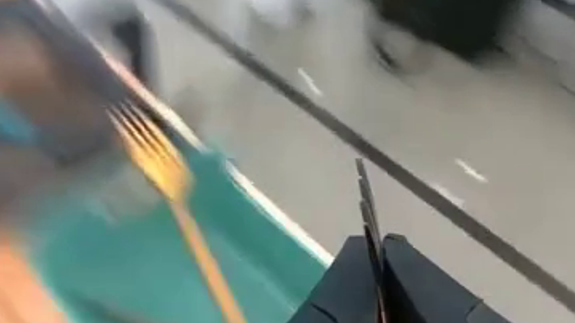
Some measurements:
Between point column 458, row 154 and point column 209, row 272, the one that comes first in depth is point column 209, row 272.
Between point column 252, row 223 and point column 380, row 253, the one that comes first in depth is point column 380, row 253.
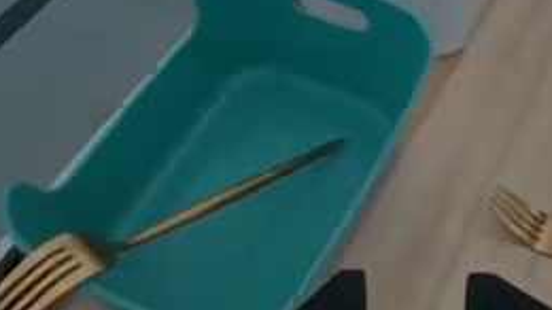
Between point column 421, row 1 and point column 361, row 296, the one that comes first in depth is point column 361, row 296.
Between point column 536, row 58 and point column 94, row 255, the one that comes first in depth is point column 94, row 255.
